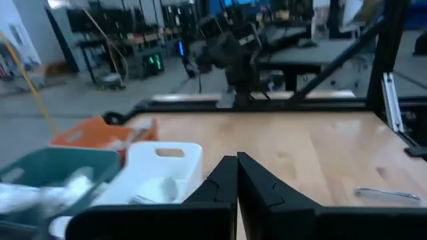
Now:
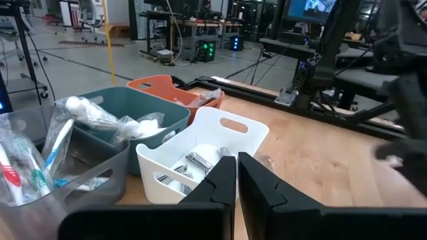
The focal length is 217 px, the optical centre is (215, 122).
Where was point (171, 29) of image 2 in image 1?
[110, 54]
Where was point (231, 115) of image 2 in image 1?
[165, 144]
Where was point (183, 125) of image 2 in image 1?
[113, 172]
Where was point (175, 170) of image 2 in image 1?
hidden
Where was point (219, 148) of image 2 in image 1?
[162, 180]
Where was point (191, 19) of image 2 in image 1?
[129, 37]
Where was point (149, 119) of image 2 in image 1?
[75, 177]
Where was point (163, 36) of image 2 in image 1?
[105, 62]
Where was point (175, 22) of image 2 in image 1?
[113, 45]
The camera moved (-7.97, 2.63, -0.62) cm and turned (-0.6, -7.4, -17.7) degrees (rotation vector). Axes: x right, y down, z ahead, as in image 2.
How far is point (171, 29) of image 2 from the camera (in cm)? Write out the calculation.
Match in image 1: (110, 54)
Lens distortion: small
Corrected for the turn = (110, 54) rotated by (0.6, 7.4, 17.7) degrees = (166, 31)
Shift in x = 166 - 171 = -5 px, too small to triangulate
Estimated depth ~ 447.8 cm
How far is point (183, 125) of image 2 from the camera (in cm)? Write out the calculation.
Match in image 1: (113, 172)
Lens distortion: small
Corrected for the turn = (113, 172) rotated by (0.6, 7.4, 17.7) degrees = (136, 140)
Shift in x = 136 - 183 = -47 px
Pixels from centre = 136 - 215 = -79 px
Depth = (focal length * move right - pixels from centre * move ahead) / shift = (217 * (-7.97) - (-79) * (-0.62)) / (-47) = (-1729.49 - 48.98) / (-47) = -1778.47 / (-47) = 37.8 cm
